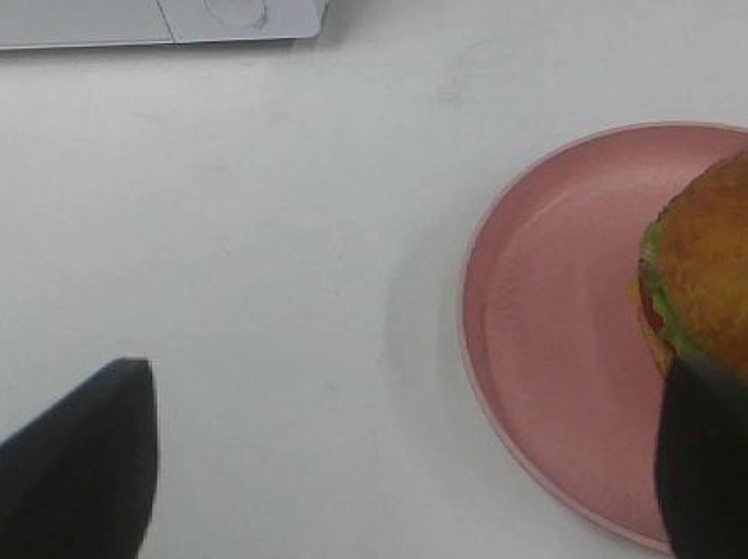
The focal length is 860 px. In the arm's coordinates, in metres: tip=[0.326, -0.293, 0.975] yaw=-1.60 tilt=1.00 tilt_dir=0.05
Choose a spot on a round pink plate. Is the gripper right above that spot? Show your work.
Round pink plate: at (545, 330)
Spot straight below the gripper: below the picture
Error right in the picture ≈ 0.041 m
Error up in the picture ≈ 0.137 m
Picture right, in the arm's axes = (cos(yaw), sin(yaw)) = (cos(-1.60), sin(-1.60)) = (-0.029, -1.000)
Picture up, in the arm's axes = (-sin(yaw), cos(yaw)) = (1.000, -0.029)
Move = error right * picture right + error up * picture up = 0.041 * (-0.029, -1.000) + 0.137 * (1.000, -0.029) = (0.136, -0.045) m
New position = tip + move = (0.326, -0.293) + (0.136, -0.045) = (0.462, -0.338) m
Length of the move = sqrt(0.136^2 + (-0.045)^2) = 0.143 m
Lined up (within 0.02 m)? 0.143 >= 0.02, so no
